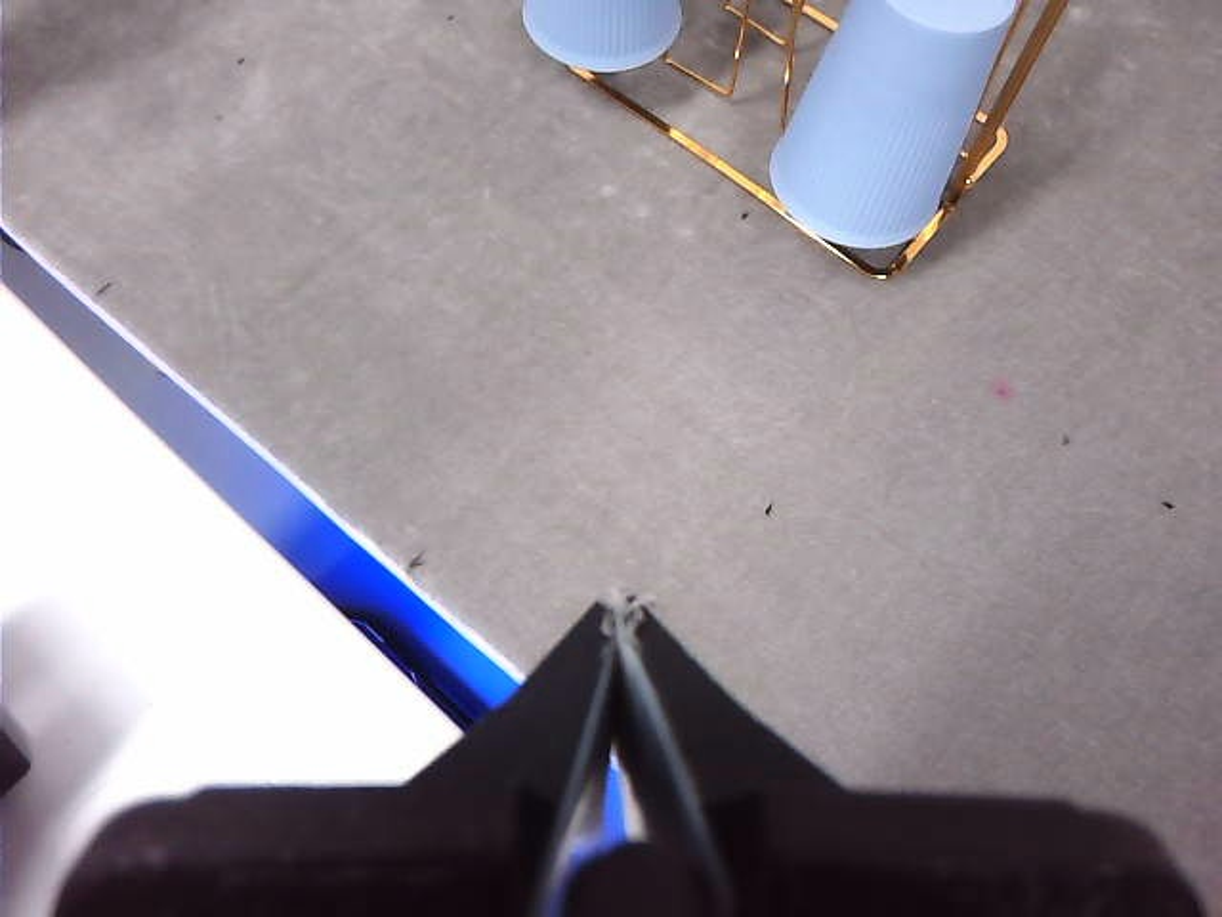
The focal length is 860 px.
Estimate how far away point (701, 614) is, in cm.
37.6
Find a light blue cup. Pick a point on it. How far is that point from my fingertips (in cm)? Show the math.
Where the fingertips would meet: at (625, 621), depth ≈ 13.4 cm
Light blue cup: at (867, 151), depth ≈ 35.9 cm
Ahead = object depth - fingertip depth = 35.9 - 13.4 = 22.5 cm
Right of the fingertips ≈ 10.0 cm
Down from the fingertips ≈ -15.2 cm
Distance = sqrt(ahead^2 + right^2 + down^2) = sqrt(22.5^2 + 10.0^2 + (-15.2)^2) = 28.9 cm
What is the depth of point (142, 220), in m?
0.44
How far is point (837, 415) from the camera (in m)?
0.41
